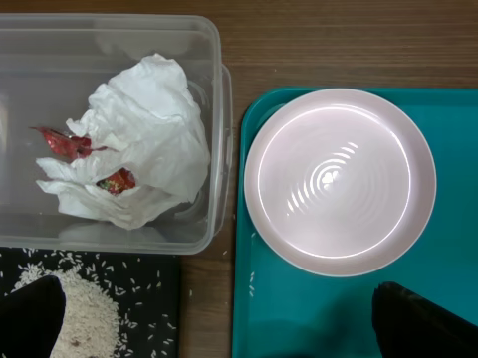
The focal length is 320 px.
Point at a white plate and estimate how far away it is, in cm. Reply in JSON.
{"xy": [340, 175], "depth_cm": 33.2}
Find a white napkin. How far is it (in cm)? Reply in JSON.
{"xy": [140, 120], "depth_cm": 32.4}
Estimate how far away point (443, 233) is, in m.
0.329
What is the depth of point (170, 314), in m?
0.344
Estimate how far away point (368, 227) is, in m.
0.329
